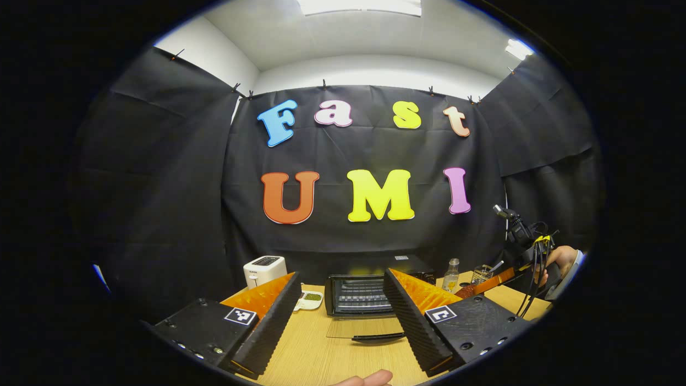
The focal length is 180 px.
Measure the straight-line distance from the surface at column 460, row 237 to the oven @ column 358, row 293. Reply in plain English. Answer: In the real scene, the surface at column 460, row 237 and the oven @ column 358, row 293 are separated by 63.0 cm, point to point.
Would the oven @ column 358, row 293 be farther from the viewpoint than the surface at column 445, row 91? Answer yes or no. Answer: No.
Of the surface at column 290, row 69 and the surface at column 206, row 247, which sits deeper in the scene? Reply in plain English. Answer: Given the surface at column 290, row 69 and the surface at column 206, row 247, the farther one from the lens is the surface at column 290, row 69.
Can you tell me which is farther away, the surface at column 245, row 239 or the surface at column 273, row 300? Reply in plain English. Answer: Comparing how far the surface at column 245, row 239 and the surface at column 273, row 300 are from the camera, the farther is the surface at column 245, row 239.
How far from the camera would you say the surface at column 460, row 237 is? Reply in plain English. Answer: The distance from the camera to the surface at column 460, row 237 comes out to 75.7 cm.
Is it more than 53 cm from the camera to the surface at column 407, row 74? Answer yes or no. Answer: Yes.
